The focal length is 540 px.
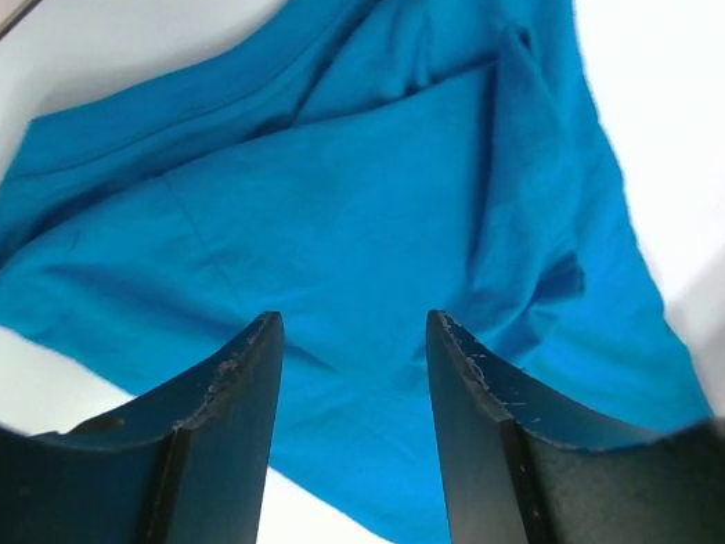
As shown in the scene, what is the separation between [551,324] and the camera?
0.276 m

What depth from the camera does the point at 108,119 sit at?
0.167 metres

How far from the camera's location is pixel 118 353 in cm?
19.3

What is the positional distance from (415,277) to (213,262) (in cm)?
8.6

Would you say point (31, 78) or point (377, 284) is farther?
point (377, 284)

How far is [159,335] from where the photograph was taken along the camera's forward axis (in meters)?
0.197

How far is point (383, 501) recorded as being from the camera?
0.292 m

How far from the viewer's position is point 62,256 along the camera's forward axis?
166mm

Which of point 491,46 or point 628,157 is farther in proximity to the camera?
point 628,157

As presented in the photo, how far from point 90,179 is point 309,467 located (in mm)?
163

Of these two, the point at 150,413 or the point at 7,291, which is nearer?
the point at 150,413

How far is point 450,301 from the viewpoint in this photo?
25.0 cm

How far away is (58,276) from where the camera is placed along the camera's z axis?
0.553ft

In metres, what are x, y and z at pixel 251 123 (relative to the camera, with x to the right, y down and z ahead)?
(-0.038, -0.051, 0.187)

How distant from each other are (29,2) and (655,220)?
0.301 metres

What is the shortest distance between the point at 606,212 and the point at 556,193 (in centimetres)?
6.8

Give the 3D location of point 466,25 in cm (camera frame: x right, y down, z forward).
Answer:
(3.9, -9.1, 20.0)
